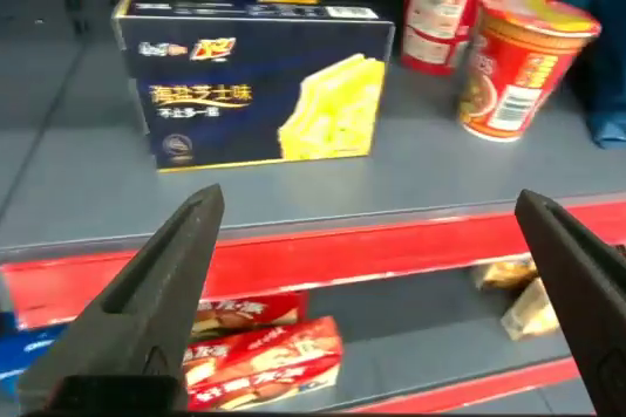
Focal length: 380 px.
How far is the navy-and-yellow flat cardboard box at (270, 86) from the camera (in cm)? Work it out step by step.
Actual size ≈ 16.9 cm
Edge pixels: (135, 86), (385, 86)
Size in pixels = 385 - 135 = 250 px
Depth = focal length · actual size / size in pixels = 380 · 16.9 / 250 = 25.7 cm
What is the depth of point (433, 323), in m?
0.680
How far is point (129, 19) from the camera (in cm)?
20.7
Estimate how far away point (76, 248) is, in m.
0.226
